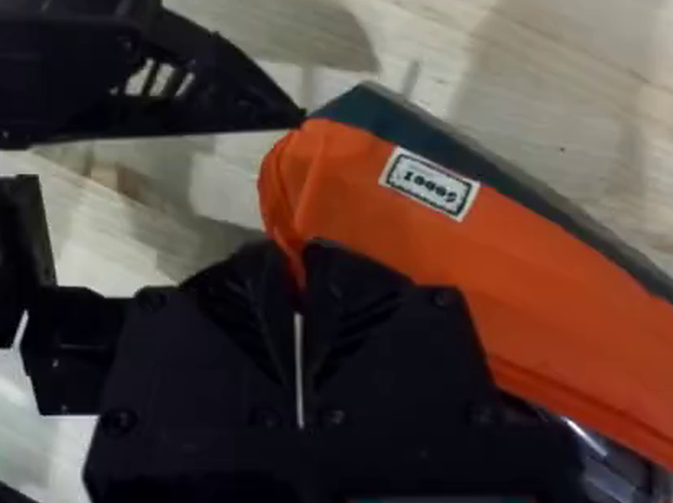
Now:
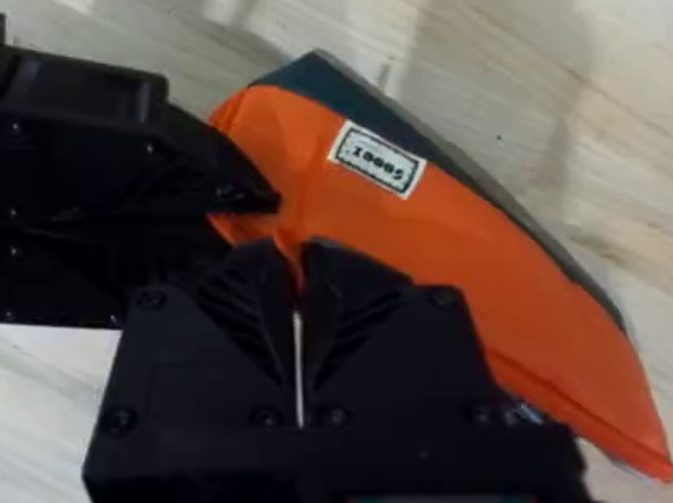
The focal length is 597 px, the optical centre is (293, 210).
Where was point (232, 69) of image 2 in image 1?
hidden
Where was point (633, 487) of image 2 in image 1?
out of view
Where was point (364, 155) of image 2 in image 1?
[415, 179]
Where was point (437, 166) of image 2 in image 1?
[490, 187]
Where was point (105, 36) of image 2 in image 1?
hidden
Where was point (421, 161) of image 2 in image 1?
[474, 184]
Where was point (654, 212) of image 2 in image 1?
out of view
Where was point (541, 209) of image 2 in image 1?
[619, 218]
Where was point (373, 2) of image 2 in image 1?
[416, 29]
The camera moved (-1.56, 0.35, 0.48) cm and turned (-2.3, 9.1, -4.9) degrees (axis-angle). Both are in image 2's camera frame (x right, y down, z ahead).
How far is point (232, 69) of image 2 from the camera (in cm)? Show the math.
Match in image 1: hidden, so can't triangulate
Estimated depth ≈ 28.4 cm
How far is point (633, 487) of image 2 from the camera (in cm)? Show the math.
Match in image 1: out of view, so can't triangulate
Estimated depth ≈ 32.9 cm
